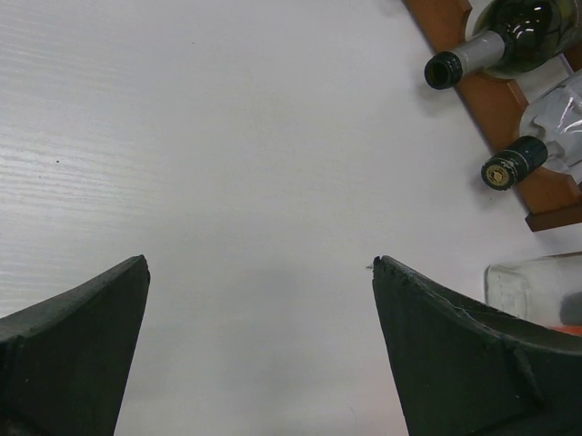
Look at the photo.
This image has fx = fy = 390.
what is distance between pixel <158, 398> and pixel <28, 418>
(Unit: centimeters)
~14.0 cm.

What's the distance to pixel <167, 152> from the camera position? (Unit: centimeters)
~23.1 cm.

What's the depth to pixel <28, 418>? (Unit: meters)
~0.070 m.

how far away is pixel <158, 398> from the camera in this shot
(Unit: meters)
~0.197 m.

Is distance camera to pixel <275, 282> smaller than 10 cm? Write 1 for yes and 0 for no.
0

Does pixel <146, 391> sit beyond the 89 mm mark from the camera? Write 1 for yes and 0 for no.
1

